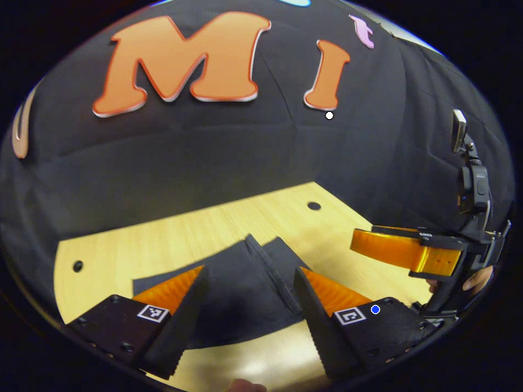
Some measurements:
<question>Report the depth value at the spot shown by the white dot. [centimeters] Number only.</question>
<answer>48.2</answer>
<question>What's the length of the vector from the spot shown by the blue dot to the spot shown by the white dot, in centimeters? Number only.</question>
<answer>58.3</answer>
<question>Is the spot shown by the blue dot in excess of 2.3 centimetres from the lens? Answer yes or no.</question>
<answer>Yes.</answer>
